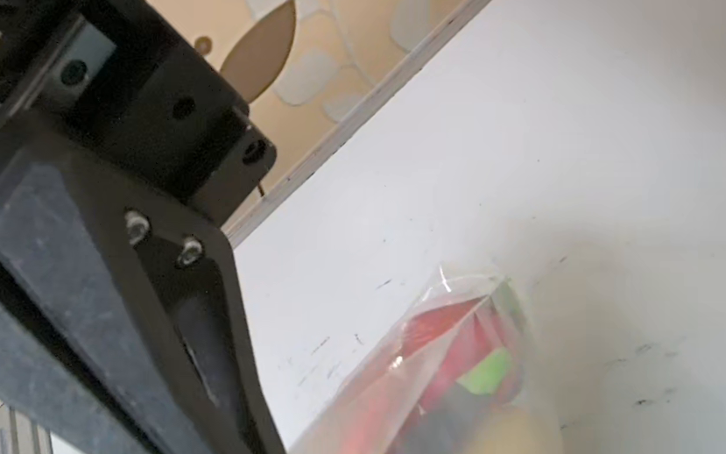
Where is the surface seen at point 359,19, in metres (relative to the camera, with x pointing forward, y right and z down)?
(0.598, -0.009, -0.190)

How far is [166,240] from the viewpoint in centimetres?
12.4

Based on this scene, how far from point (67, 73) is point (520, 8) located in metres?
0.502

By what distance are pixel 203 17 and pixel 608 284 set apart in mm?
369

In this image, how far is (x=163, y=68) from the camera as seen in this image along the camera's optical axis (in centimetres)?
12.3

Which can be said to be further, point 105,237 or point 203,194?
point 203,194

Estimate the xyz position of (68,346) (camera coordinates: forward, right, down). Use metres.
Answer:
(0.099, -0.054, 0.021)

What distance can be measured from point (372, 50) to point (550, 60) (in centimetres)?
18.3

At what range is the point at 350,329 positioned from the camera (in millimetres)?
468

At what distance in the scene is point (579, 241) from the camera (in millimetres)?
429

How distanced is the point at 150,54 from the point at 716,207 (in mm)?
378

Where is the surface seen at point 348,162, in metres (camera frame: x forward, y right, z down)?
(0.556, -0.017, -0.055)

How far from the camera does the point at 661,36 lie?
1.577 feet

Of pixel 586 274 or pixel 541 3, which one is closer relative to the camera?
pixel 586 274

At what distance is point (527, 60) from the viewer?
0.522m

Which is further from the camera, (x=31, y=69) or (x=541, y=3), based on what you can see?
(x=541, y=3)

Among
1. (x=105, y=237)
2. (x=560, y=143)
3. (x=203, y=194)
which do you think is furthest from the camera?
(x=560, y=143)

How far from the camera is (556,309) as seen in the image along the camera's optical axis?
0.412 meters

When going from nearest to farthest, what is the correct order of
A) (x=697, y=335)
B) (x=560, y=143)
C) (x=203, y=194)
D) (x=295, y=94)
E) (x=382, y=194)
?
(x=203, y=194)
(x=697, y=335)
(x=560, y=143)
(x=382, y=194)
(x=295, y=94)

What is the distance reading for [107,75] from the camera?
0.394ft

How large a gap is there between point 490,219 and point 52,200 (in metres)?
0.396

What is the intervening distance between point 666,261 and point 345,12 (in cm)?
34.5

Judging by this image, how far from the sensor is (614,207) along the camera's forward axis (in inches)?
16.95
